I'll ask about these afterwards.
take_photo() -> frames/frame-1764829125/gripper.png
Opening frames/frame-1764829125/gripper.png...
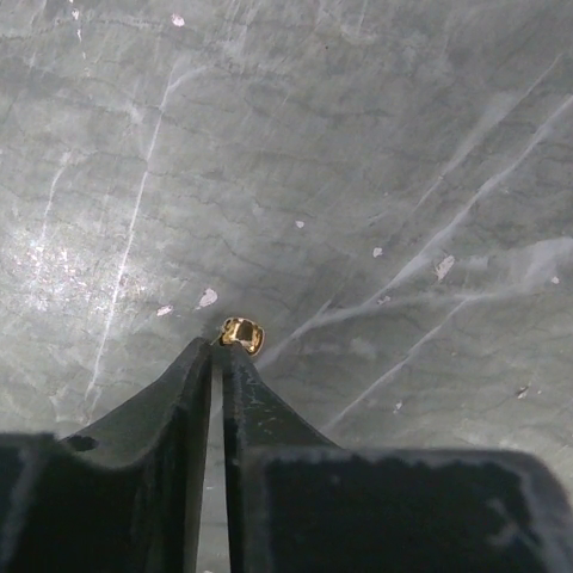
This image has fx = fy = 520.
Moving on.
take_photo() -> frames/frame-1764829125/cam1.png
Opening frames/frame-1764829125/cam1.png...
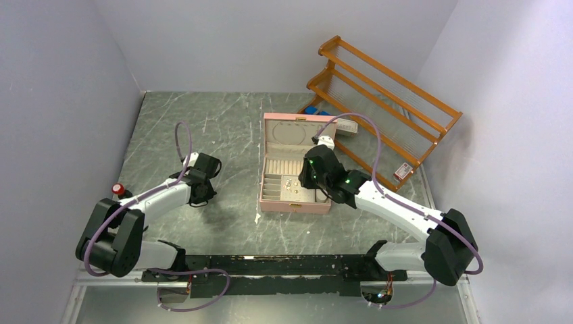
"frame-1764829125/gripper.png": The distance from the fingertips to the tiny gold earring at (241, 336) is 0.8 cm.
